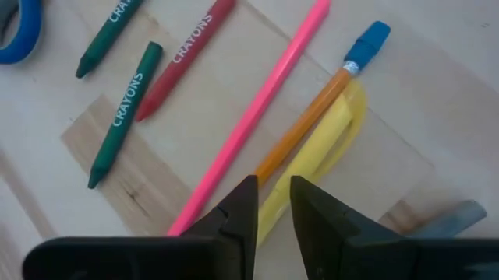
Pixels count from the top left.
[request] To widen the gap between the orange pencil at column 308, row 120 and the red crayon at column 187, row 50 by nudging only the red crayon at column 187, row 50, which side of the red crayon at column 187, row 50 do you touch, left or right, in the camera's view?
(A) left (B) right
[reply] B
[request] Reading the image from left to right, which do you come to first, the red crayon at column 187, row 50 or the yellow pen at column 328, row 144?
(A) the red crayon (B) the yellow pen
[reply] A
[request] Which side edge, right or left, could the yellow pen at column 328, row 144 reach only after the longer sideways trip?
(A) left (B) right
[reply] A
